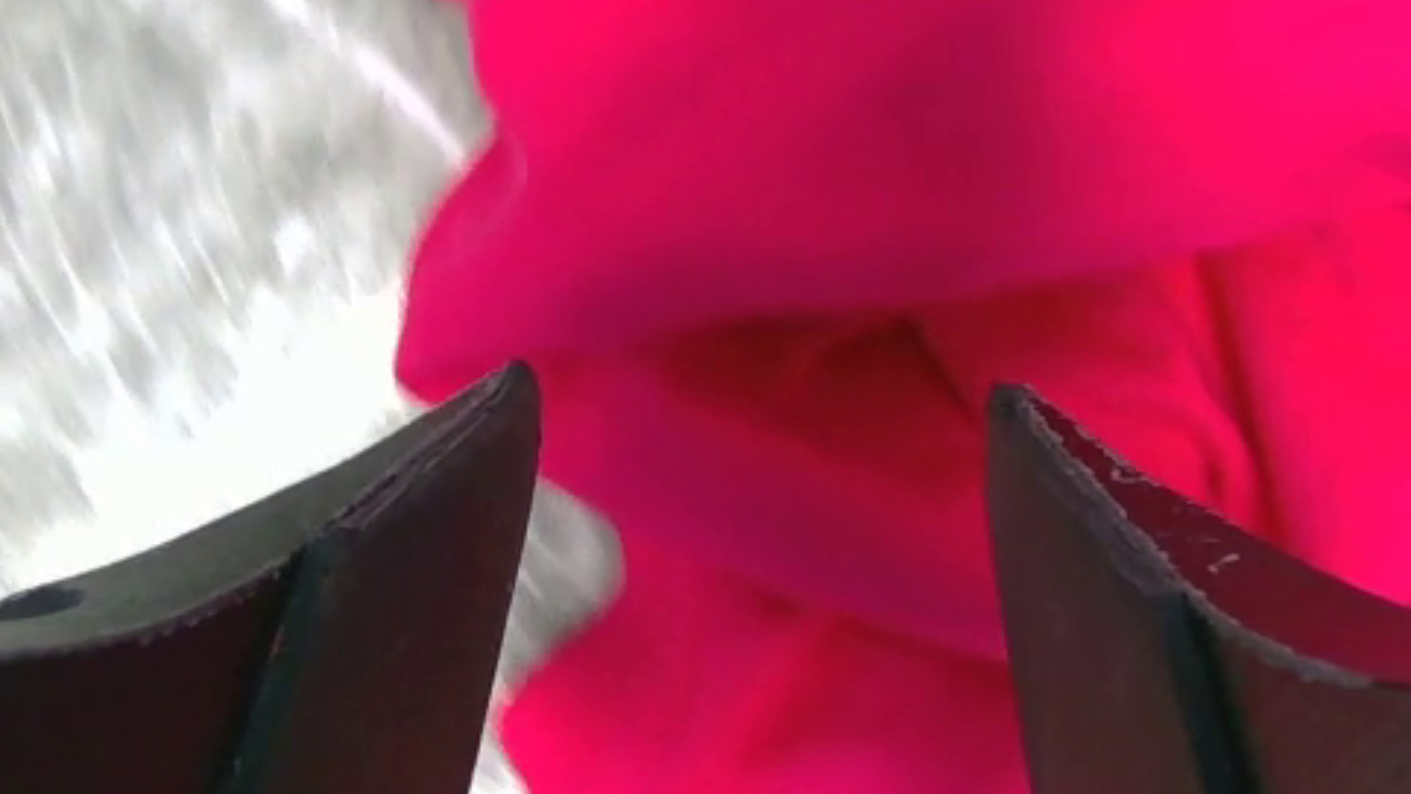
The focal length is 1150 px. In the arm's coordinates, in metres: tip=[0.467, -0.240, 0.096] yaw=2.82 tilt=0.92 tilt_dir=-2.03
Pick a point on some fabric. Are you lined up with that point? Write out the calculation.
Fabric: at (973, 24)
Where the gripper would land if lowered vertically: (732, 386)
Offset right in the image ≈ 0.022 m
Offset up in the image ≈ 0.047 m
Image right, in the arm's axes = (cos(yaw), sin(yaw)) = (cos(2.82), sin(2.82)) = (-0.949, 0.316)
Image up, in the arm's axes = (-sin(yaw), cos(yaw)) = (-0.316, -0.949)
Move = offset right · image right + offset up · image up = 0.022 · (-0.949, 0.316) + 0.047 · (-0.316, -0.949) = (-0.036, -0.038) m
New position = tip + move = (0.467, -0.240) + (-0.036, -0.038) = (0.431, -0.278) m
Distance to move = √((-0.036)² + (-0.038)²) = 0.052 m
Lined up (within 0.02 m)? 0.052 ≥ 0.02, so no
